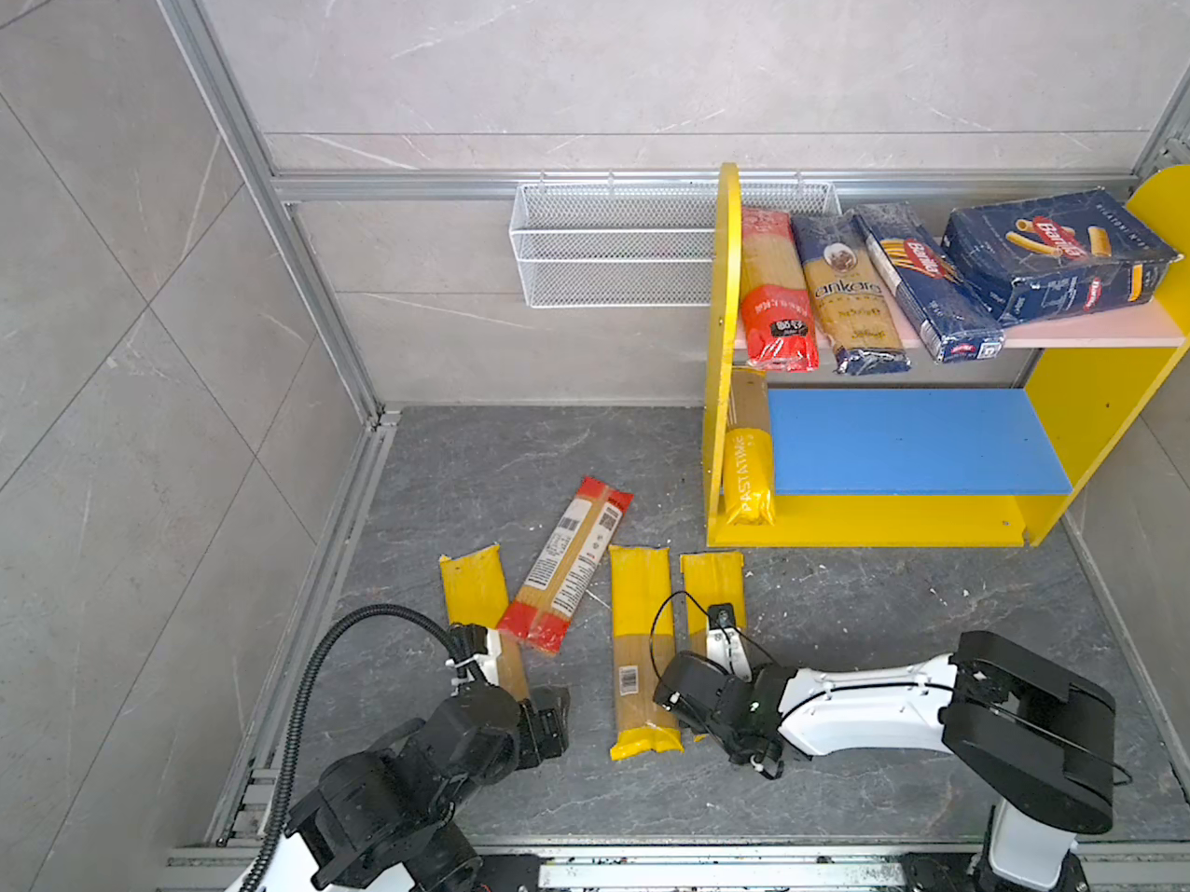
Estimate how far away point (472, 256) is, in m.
1.031
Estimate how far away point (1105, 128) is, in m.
0.897
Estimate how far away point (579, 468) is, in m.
1.138
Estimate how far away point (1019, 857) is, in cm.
59.6
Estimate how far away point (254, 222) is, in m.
0.932
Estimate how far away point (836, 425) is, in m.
0.999
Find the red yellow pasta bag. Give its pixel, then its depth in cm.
(777, 311), 70.0 cm
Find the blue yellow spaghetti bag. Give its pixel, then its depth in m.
(864, 338), 0.692 m
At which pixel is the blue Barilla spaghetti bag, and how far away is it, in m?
(958, 325), 0.687 m
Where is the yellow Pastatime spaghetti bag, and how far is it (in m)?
(749, 442), 0.935 m
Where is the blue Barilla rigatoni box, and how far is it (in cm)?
(1021, 256), 72.5 cm
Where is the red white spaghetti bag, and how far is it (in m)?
(572, 547), 1.005 m
